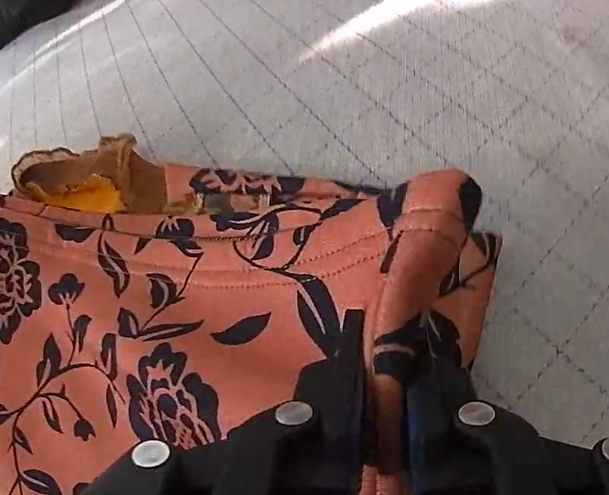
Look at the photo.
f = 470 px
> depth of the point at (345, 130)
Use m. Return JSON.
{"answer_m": 0.26}
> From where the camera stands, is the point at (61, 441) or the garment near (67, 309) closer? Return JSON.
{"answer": "point at (61, 441)"}
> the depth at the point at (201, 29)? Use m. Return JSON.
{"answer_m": 0.38}
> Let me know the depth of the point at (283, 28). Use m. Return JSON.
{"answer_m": 0.34}
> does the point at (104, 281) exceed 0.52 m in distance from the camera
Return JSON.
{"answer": false}
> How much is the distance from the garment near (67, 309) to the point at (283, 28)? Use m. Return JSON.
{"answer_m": 0.26}
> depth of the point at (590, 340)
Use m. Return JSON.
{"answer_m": 0.16}
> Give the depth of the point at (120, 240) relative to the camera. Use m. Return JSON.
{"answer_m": 0.23}
